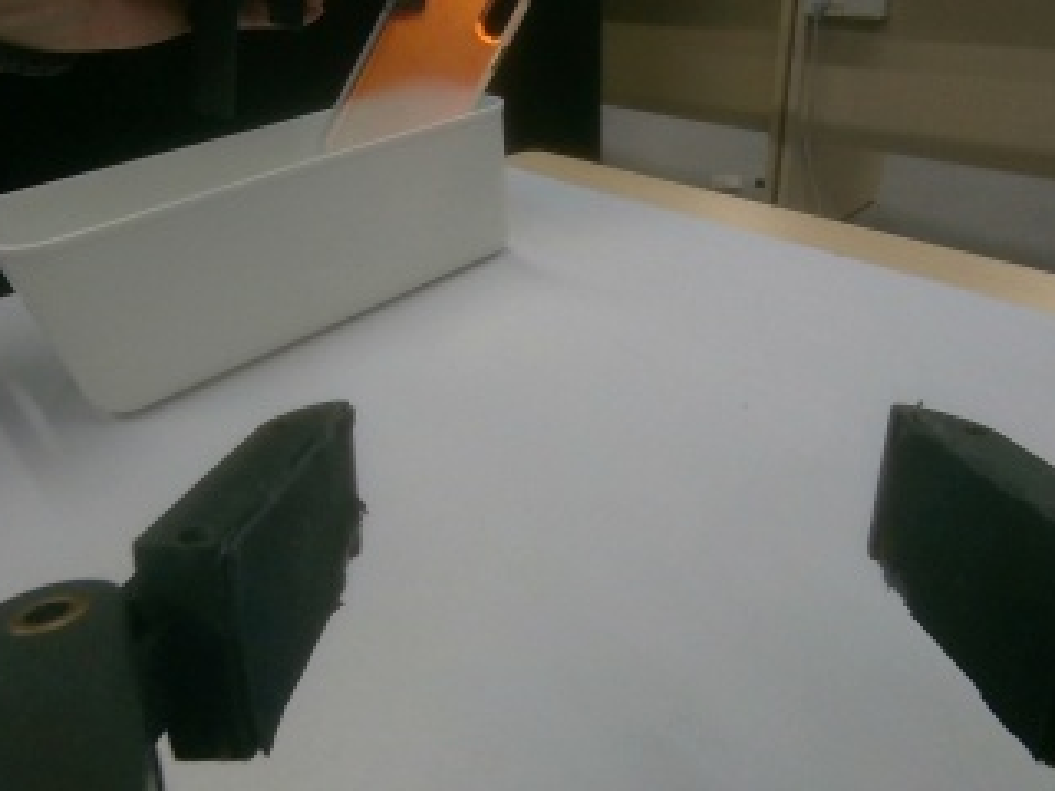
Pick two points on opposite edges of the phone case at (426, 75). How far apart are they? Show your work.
Real size ≈ 6.8 cm
Endpoints: (370, 44), (474, 101)
Apparent size = √((474 − 370)² + (101 − 44)²) = 119 px
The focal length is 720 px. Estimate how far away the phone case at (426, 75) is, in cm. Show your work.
Distance from the camera = focal length × real size / apparent size = 720 × 6.8 / 119 = 41.1 cm
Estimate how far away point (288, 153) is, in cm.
43.9
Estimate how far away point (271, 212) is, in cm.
35.1
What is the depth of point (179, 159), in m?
0.40
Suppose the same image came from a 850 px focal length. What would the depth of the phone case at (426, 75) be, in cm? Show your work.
Distance from the camera = focal length × real size / apparent size = 850 × 6.8 / 119 = 48.6 cm
